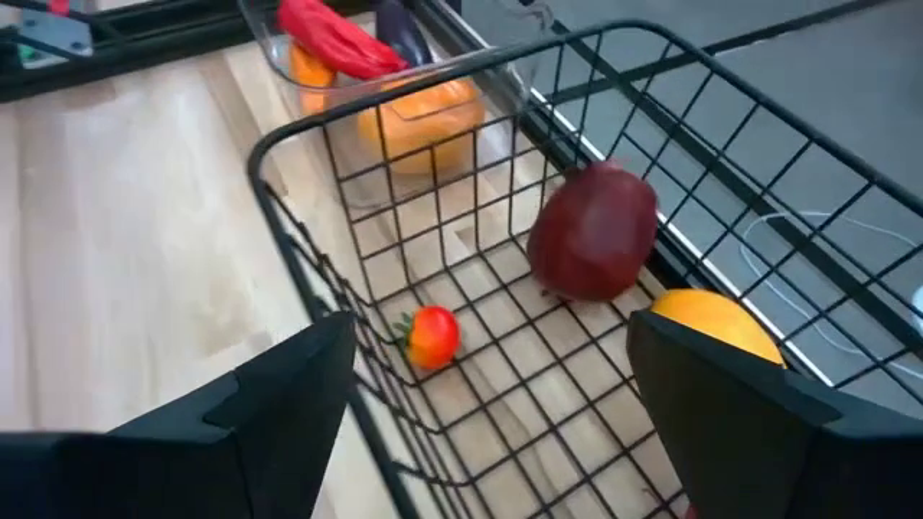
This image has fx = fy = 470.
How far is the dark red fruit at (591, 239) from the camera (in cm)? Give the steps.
True span ≈ 8.0 cm
Edge pixels: (565, 298), (623, 170)
Span in pixels = sqrt((623 - 565)^2 + (298 - 170)^2) = 141 px
Distance from the camera = focal length * true span / span in pixels = 470 * 8.0 / 141 = 26.7 cm
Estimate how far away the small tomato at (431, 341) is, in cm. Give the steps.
True span ≈ 3.5 cm
Edge pixels: (417, 307), (442, 368)
Span in pixels = sqrt((442 - 417)^2 + (368 - 307)^2) = 66 px
Distance from the camera = focal length * true span / span in pixels = 470 * 3.5 / 66 = 24.9 cm
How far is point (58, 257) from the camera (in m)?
0.296
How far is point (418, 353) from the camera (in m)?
0.243
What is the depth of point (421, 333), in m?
0.243
